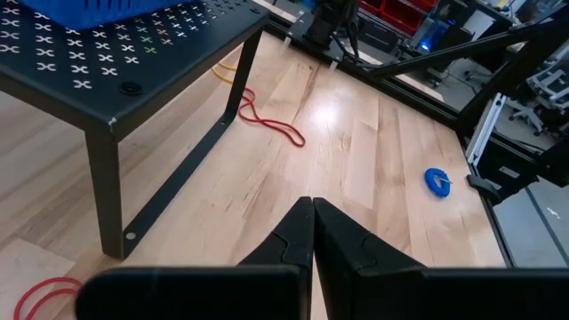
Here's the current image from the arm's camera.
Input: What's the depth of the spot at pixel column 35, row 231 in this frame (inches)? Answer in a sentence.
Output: Along the camera's viewing axis, the spot at pixel column 35, row 231 is 7.8in out.
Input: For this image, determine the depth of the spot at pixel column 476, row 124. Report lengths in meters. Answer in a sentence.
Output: The spot at pixel column 476, row 124 lies at roughly 0.603m from the camera.
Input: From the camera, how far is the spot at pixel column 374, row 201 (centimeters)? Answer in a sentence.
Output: The spot at pixel column 374, row 201 lies at roughly 36.0cm from the camera.
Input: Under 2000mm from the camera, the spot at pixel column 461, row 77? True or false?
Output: False
